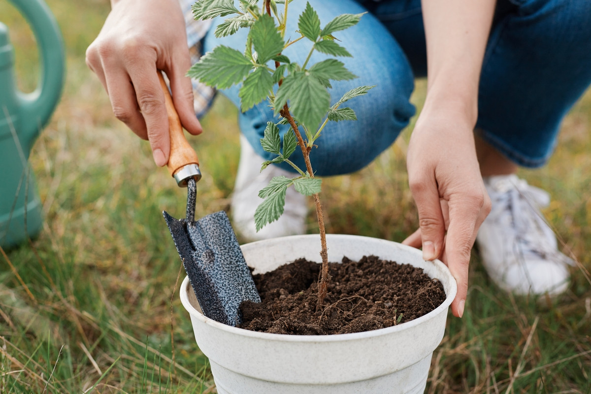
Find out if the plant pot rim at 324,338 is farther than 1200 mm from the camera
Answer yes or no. no
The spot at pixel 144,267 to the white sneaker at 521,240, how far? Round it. around 50 cm
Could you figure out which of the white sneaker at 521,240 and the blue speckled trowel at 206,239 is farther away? the white sneaker
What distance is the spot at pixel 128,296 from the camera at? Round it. around 92 cm
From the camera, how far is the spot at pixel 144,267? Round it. around 97 cm
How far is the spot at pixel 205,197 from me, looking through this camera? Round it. around 116 cm
